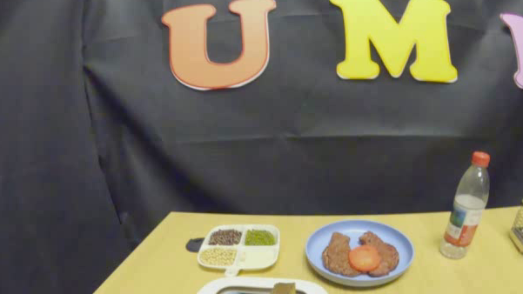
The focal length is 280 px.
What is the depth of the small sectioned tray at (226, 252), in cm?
56.4
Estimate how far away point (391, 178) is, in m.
0.741
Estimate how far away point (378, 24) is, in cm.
60.5
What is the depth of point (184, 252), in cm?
55.9
